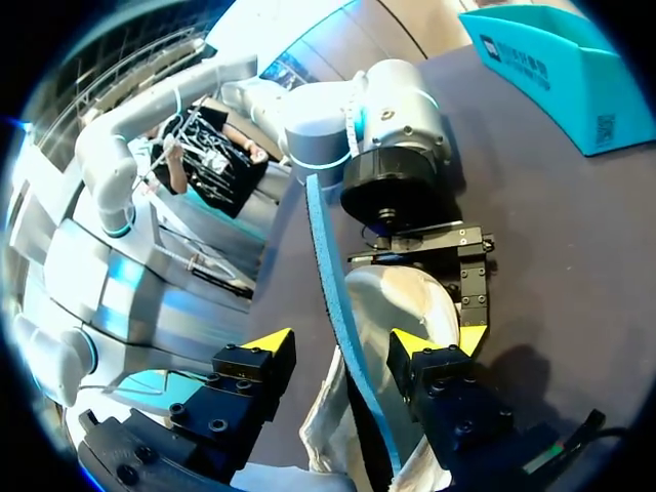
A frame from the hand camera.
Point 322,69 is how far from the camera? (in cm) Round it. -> 145
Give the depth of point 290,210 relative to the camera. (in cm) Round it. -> 51
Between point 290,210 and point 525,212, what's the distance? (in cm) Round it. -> 47
